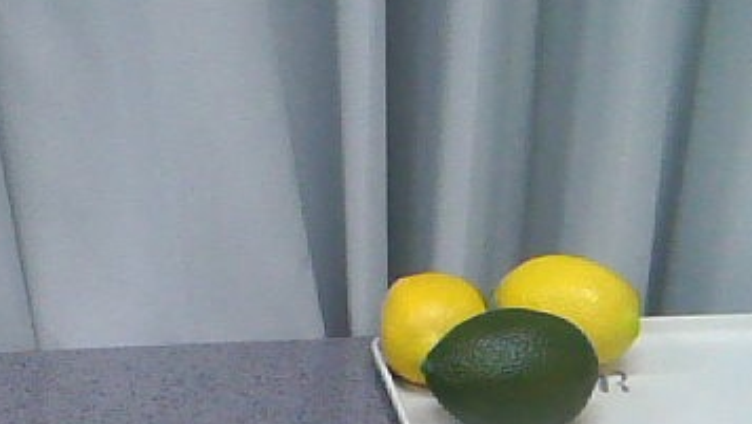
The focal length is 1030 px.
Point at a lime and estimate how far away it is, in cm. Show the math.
Location: (510, 370)
Opposite edges: (424, 371), (597, 371)
Size in the image = 597 - 424 = 173 px
True size ≈ 8.5 cm
Distance = focal length · true size / size in the image = 1030 · 8.5 / 173 = 50.6 cm
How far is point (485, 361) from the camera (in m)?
0.520
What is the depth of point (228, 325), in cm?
69.1
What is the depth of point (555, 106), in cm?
68.3
